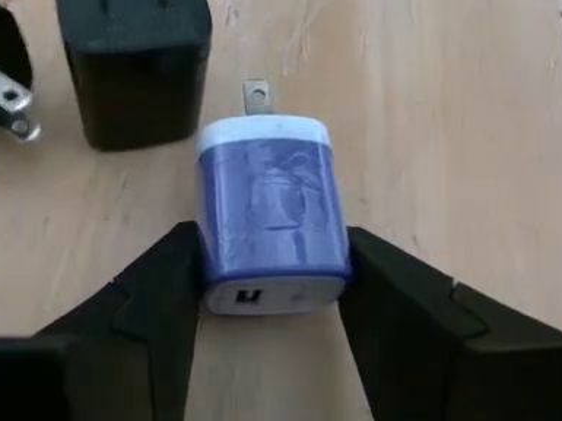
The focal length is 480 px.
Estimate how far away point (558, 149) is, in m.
0.141
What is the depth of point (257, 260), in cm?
8.5
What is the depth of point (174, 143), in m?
0.129
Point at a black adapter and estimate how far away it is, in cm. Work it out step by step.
Pixel: (132, 2)
Endpoints: (65, 44), (209, 15)
Apparent span = √((209 − 65)² + (44 − 15)²) = 147 px
Physical span ≈ 3.1 cm
Depth = focal length × physical span / apparent span = 480 × 3.1 / 147 = 10.1 cm
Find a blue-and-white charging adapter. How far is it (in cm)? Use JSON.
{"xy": [270, 221], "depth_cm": 8.9}
